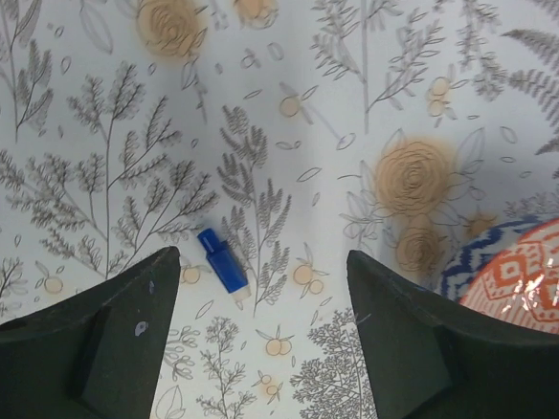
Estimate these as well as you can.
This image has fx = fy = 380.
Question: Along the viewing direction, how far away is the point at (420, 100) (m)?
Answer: 0.192 m or so.

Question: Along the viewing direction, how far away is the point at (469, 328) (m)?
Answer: 0.074 m or so.

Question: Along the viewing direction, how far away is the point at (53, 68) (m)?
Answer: 0.160 m or so.

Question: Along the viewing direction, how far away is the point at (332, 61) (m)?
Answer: 0.180 m or so.

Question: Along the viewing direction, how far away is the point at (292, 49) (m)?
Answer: 0.175 m or so.

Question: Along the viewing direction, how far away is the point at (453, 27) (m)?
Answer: 0.185 m or so.

